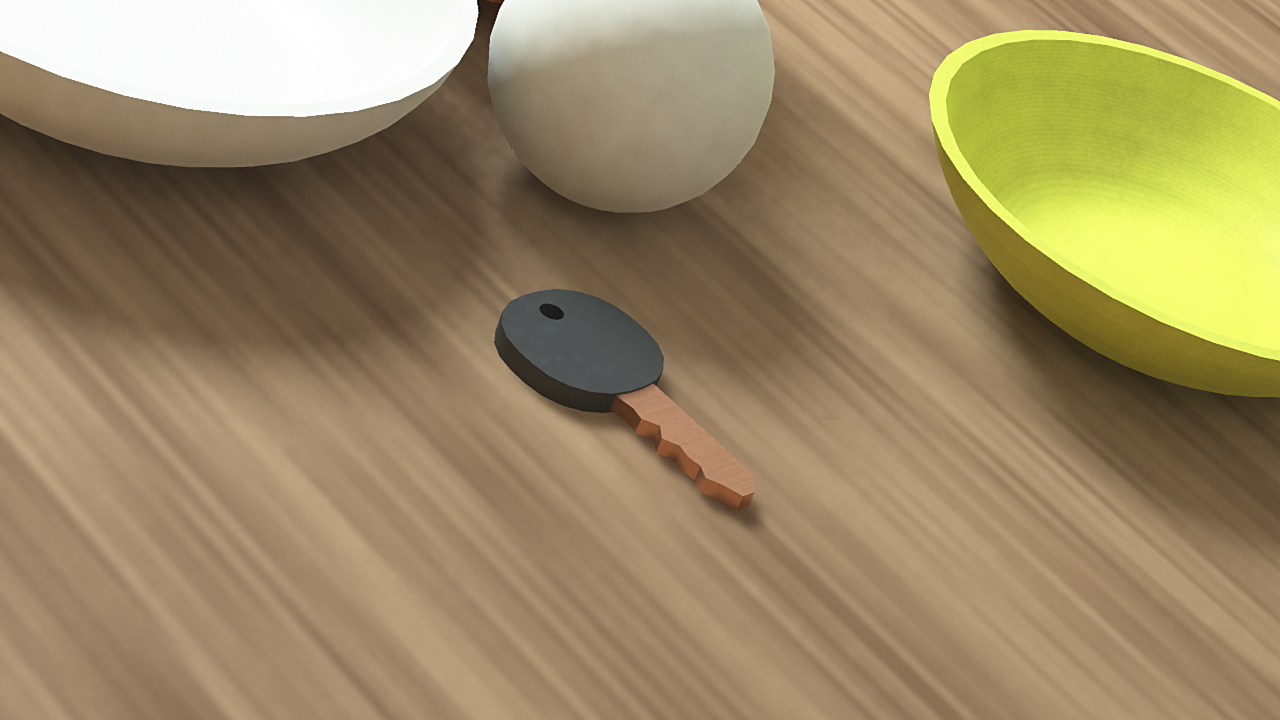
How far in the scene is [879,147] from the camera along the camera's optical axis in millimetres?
542

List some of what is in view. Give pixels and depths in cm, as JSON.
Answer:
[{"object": "bowl", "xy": [1123, 199], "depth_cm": 54.7}]

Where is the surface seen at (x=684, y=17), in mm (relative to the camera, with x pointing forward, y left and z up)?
(466, -7, 53)

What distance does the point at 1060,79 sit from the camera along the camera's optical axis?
1.795 ft

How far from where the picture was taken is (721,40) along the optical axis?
0.468 metres

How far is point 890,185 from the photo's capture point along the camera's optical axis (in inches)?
20.96

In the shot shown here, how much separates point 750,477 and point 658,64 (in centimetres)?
6.8

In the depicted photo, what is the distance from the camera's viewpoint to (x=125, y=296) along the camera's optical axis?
1.419 ft

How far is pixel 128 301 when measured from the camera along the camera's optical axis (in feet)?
1.417

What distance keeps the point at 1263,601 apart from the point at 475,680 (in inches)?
5.46

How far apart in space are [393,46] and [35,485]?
0.123m

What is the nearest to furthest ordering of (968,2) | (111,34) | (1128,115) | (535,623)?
(535,623), (111,34), (1128,115), (968,2)

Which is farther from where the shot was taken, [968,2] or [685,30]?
[968,2]

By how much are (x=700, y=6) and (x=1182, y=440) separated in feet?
0.354

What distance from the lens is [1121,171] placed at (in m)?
0.550

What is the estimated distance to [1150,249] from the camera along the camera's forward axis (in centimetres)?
53.6

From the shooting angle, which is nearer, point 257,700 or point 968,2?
point 257,700

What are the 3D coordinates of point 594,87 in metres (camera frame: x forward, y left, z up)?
(0.464, 0.007, 0.042)
